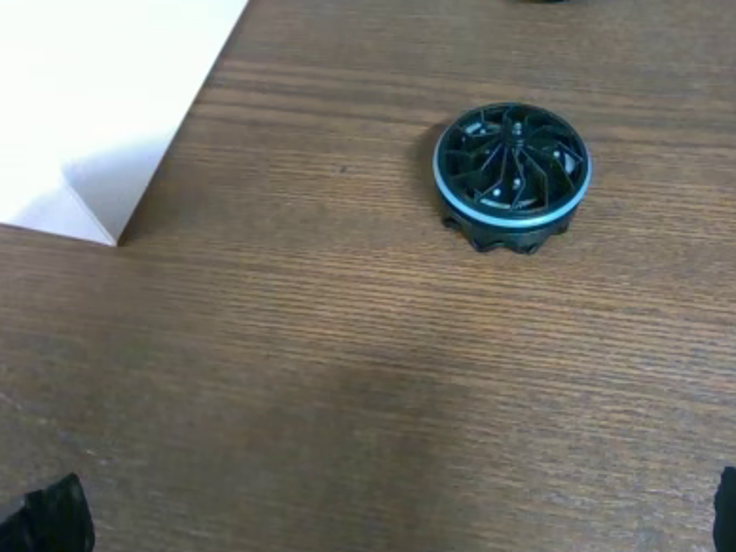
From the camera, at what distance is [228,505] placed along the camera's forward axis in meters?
0.181

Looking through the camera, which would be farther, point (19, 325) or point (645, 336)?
point (19, 325)

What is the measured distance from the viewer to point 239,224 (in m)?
0.232

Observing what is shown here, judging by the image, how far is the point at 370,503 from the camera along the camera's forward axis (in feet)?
0.583

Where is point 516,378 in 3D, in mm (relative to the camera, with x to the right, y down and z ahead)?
(47, 32, 193)

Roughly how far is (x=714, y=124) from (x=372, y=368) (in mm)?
166

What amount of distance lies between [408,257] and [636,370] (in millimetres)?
84

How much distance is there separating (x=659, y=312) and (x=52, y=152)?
0.199 m

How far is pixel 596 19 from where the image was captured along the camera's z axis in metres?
0.272

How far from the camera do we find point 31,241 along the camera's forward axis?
237 mm

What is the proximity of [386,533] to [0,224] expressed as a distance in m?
0.188

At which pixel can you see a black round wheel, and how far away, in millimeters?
(515,175), 203 millimeters

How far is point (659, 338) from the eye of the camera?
195 mm

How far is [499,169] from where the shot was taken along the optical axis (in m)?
0.204

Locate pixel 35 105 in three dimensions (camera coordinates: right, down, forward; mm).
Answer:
(-96, -49, 180)

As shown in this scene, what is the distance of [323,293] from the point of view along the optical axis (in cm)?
21.4

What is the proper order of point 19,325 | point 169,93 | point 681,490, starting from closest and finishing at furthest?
point 681,490 → point 19,325 → point 169,93

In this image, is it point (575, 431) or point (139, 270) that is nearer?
point (575, 431)
